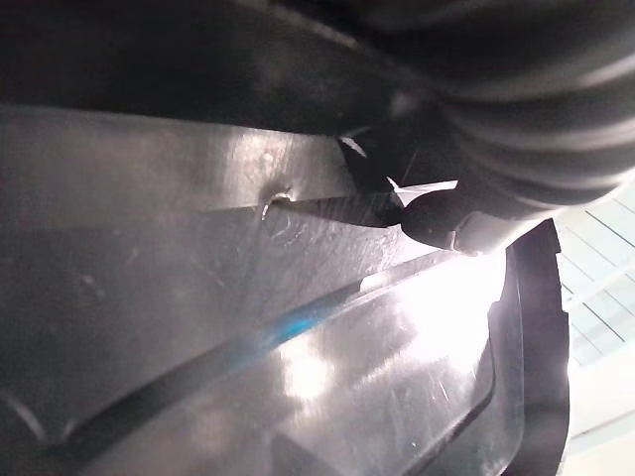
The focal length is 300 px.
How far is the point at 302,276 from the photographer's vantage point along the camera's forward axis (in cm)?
9.5

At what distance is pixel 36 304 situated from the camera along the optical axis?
0.06 metres

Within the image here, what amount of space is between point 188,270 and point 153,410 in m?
0.04

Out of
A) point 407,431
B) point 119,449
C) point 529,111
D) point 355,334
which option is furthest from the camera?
point 407,431

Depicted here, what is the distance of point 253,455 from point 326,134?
0.352 ft

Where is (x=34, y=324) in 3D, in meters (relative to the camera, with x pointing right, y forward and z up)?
(-0.060, 0.061, -0.016)

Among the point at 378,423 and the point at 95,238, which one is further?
the point at 378,423

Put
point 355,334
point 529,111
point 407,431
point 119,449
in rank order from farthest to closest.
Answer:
point 407,431, point 355,334, point 119,449, point 529,111

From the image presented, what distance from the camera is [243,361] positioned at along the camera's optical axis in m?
0.09

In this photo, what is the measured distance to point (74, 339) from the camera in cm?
6.5

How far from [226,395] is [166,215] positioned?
5.4 centimetres

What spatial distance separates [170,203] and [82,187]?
0.02m

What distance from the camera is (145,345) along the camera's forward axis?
74mm

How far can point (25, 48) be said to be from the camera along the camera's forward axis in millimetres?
47

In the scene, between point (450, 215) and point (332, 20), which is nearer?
point (332, 20)

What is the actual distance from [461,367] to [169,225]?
0.15m

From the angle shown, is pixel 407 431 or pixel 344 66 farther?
pixel 407 431

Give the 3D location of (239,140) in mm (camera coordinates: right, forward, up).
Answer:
(-22, 77, 28)

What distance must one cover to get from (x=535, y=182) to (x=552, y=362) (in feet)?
0.57

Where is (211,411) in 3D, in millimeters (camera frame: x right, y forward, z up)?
(-33, 85, -47)

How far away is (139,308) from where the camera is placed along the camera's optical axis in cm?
7.2

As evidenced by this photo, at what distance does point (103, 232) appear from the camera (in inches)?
2.57

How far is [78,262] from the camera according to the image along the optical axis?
0.209 ft
